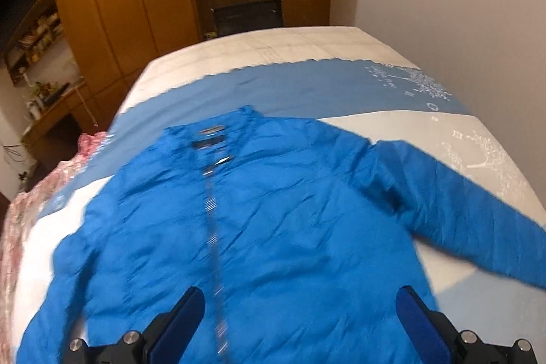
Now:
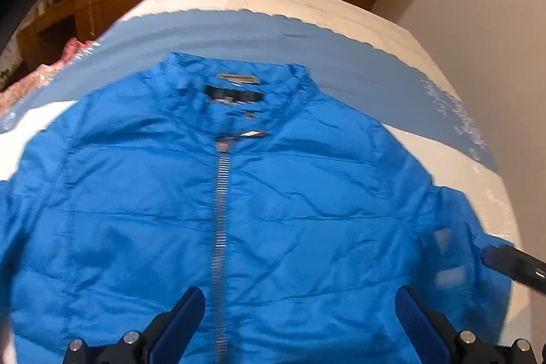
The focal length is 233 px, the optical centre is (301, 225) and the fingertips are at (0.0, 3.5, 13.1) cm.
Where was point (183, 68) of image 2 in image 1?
[174, 136]
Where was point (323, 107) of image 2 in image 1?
[267, 127]
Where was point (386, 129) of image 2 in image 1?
[321, 121]
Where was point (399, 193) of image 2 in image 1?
[334, 159]
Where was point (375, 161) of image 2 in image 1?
[310, 146]
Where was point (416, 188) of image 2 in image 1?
[350, 150]
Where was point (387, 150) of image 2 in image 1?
[319, 135]
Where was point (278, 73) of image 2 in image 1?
[234, 117]
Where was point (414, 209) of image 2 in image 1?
[350, 165]
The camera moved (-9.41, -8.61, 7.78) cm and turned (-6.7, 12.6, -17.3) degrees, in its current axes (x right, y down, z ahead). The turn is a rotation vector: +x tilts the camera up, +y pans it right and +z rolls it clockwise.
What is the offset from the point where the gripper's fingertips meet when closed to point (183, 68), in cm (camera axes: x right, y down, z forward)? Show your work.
Match in image 1: (174, 136)
Lens distortion: large, but it mostly cancels out here
With the camera's turn undone = (174, 136) rotated by (6.7, -12.6, 17.3) degrees = (133, 35)
Disparity in x = 133 − 183 = -50 px
Pixels from centre = 133 − 301 = -168 px
Depth = (focal length × move right − pixels from centre × move ahead) ÷ disparity = (233 × (-9.41) − (-168) × 7.78) ÷ (-50) = (-2192.53 − (-1307.04)) ÷ (-50) = -885.49 ÷ (-50) = 17.7 cm
Right of the camera ≈ -12.3 cm
Down from the camera ≈ -16.4 cm
Offset = (right, down, depth) − fingertips = (-12.3, -16.4, 17.7) − (0.0, 3.5, 13.1) = (-12.3, -19.9, 4.6) cm
Between the fingers? no
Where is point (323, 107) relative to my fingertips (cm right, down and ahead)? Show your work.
Match in image 1: (267, 127)
Lens distortion: large, but it mostly cancels out here
With the camera's turn undone = (267, 127) rotated by (6.7, -12.6, 17.3) degrees = (248, 73)
Disparity in x = 248 − 323 = -75 px
Pixels from centre = 248 − 301 = -53 px
Depth = (focal length × move right − pixels from centre × move ahead) ÷ disparity = (233 × (-9.41) − (-53) × 7.78) ÷ (-75) = (-2192.53 − (-412.34)) ÷ (-75) = -1780.19 ÷ (-75) = 23.7 cm
Right of the camera ≈ 2.5 cm
Down from the camera ≈ -13.3 cm
Offset = (right, down, depth) − fingertips = (2.5, -13.3, 23.7) − (0.0, 3.5, 13.1) = (2.5, -16.8, 10.6) cm
Between the fingers? no
